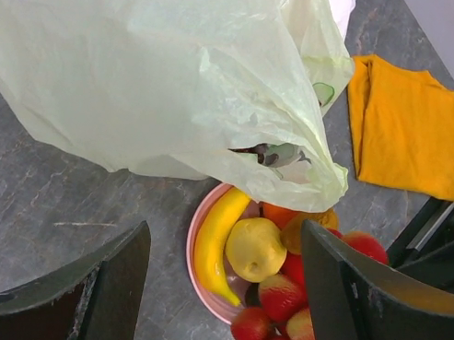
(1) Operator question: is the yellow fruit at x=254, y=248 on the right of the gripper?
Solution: yes
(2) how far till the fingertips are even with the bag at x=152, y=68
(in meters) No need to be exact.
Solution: 0.12 m
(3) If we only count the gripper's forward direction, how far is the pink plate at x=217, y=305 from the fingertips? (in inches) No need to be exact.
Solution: 3 in
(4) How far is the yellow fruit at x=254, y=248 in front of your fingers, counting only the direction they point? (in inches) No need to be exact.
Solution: 5 in
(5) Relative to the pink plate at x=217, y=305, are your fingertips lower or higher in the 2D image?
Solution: higher
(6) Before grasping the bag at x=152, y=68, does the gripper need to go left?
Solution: yes
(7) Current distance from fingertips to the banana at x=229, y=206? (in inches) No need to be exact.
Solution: 12 in
